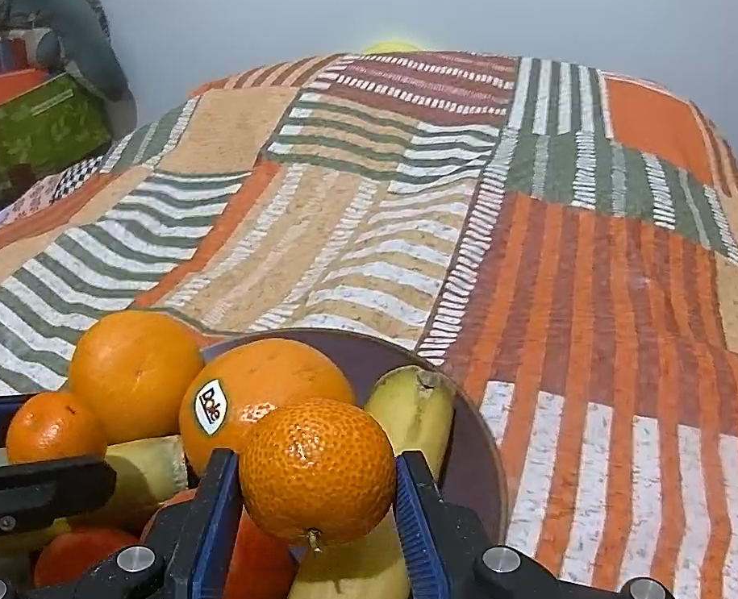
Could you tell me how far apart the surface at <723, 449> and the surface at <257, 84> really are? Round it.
20 inches
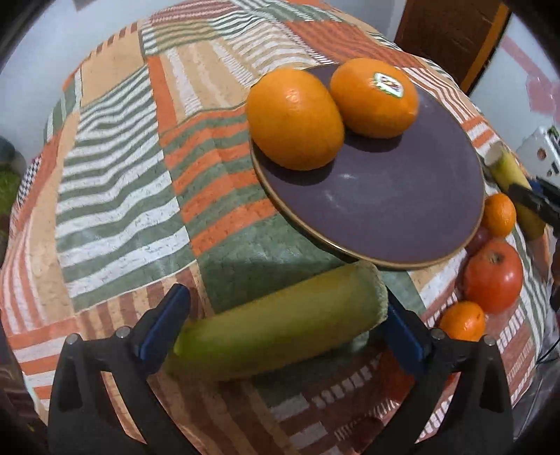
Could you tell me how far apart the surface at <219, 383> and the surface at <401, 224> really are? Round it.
6 inches
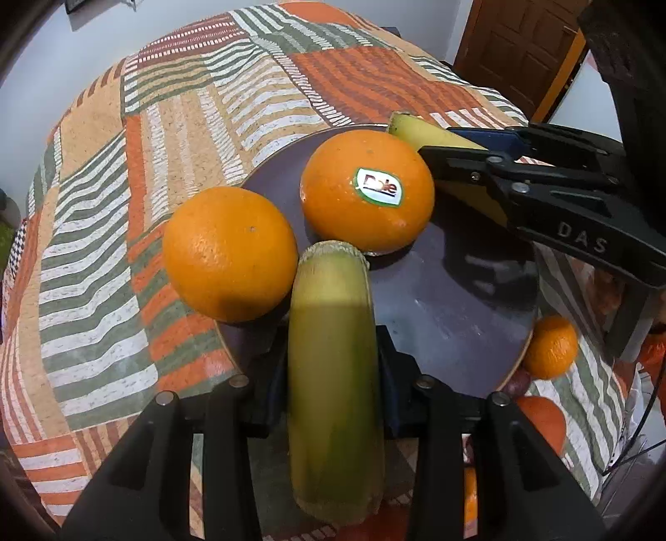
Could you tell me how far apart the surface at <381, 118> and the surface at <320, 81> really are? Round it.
4 inches
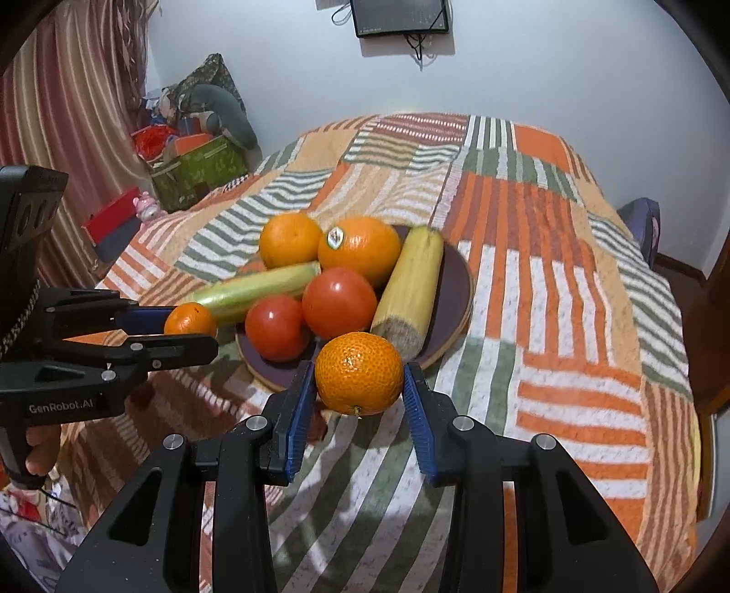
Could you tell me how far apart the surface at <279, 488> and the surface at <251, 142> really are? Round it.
67 inches
